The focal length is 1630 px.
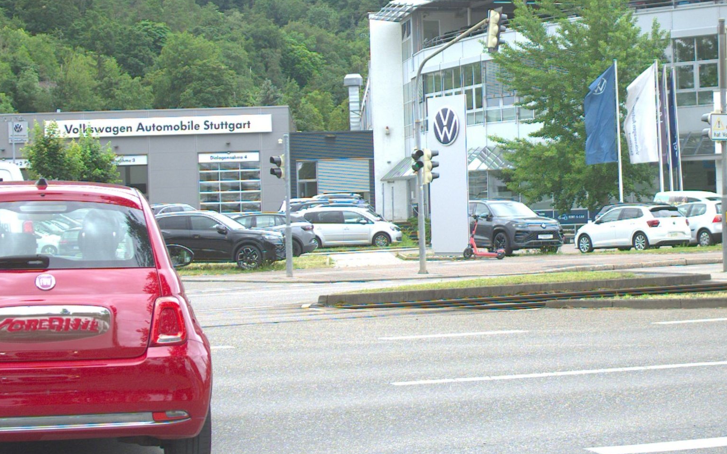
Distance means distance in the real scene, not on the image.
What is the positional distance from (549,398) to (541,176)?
5975 centimetres

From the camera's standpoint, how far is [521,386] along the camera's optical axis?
12097mm

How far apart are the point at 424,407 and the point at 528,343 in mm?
4537

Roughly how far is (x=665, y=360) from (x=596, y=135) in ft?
182

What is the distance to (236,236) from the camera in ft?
140

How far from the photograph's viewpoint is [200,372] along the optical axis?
24.5 ft

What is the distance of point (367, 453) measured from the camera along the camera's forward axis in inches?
369

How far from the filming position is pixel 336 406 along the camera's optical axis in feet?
36.9

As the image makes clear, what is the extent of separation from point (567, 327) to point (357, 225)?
150ft

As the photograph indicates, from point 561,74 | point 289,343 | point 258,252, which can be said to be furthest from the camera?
point 561,74

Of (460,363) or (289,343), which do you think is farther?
(289,343)

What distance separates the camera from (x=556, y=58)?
68678mm

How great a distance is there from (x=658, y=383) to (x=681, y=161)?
56.4 m

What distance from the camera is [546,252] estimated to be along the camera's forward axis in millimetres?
46098

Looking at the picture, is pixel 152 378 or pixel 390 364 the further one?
pixel 390 364

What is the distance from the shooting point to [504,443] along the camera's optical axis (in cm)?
969

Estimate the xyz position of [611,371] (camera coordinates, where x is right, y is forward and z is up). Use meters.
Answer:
(1.95, 12.80, -1.13)

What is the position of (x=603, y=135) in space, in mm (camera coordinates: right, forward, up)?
(9587, 64727, 3629)

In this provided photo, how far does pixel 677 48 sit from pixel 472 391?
59.6 m

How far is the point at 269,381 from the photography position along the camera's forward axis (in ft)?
40.9

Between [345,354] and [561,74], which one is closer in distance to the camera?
[345,354]

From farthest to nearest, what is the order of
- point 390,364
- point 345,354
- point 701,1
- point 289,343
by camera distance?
1. point 701,1
2. point 289,343
3. point 345,354
4. point 390,364

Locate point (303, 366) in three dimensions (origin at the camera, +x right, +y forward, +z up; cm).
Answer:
(-49, 1333, -113)
